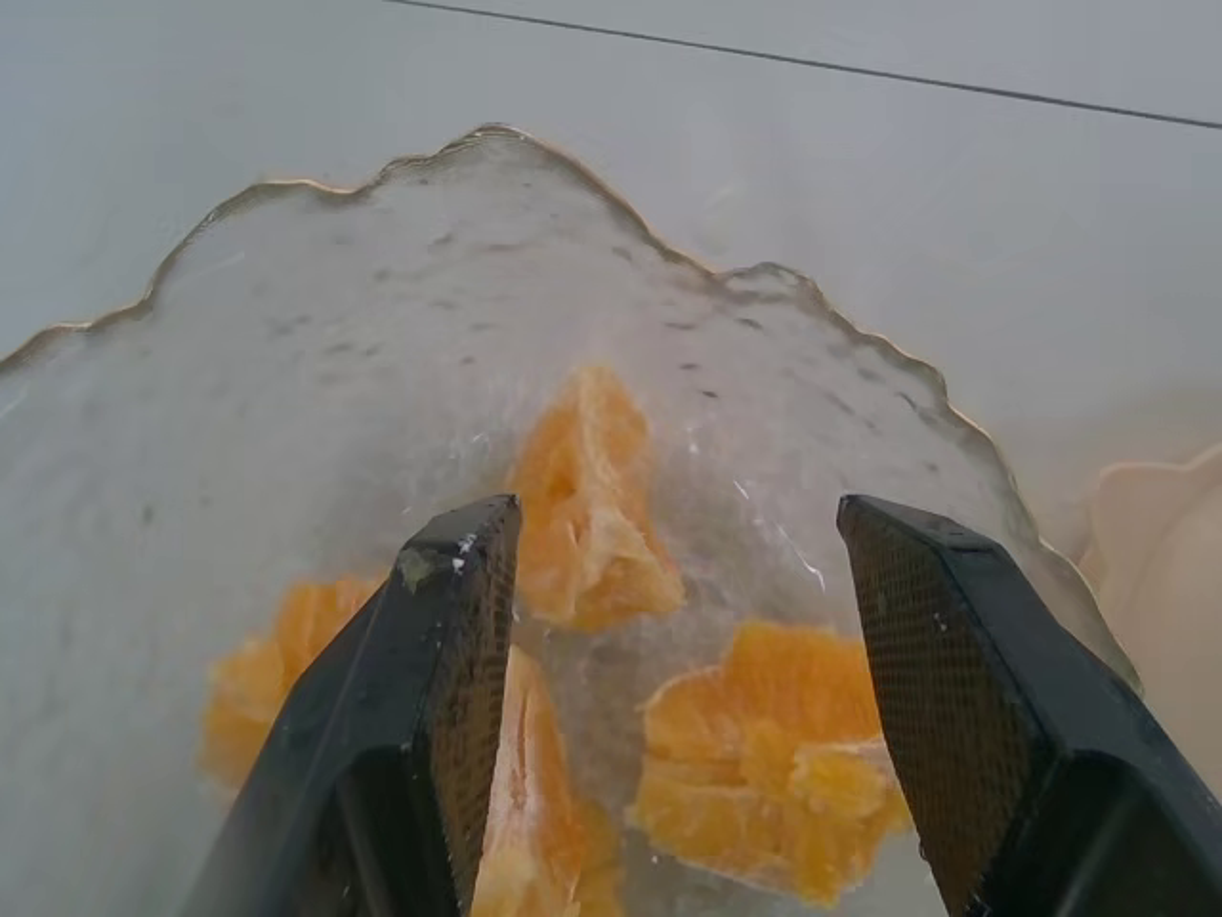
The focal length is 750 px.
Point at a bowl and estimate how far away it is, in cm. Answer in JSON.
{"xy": [333, 367], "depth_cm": 16.7}
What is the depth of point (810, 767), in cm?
13.5
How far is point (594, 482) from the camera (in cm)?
15.3
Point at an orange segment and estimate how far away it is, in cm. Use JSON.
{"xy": [596, 568], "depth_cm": 14.6}
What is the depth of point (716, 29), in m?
0.219
